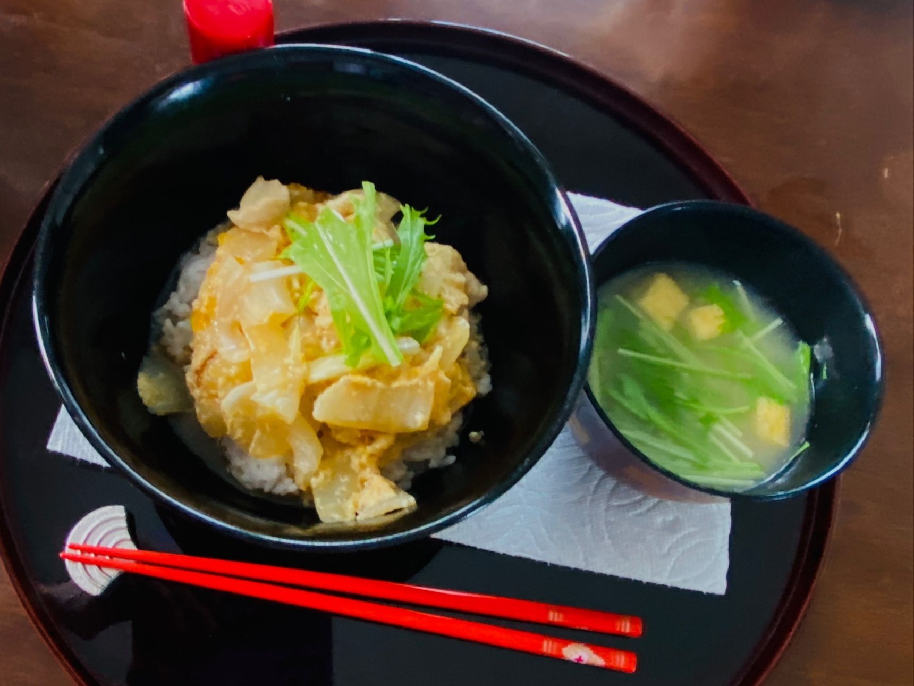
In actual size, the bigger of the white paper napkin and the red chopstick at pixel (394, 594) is the white paper napkin.
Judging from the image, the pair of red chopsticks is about 20.9 cm long.
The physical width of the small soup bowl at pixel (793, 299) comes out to 11.7 cm.
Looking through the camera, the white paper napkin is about 42.4 cm away.
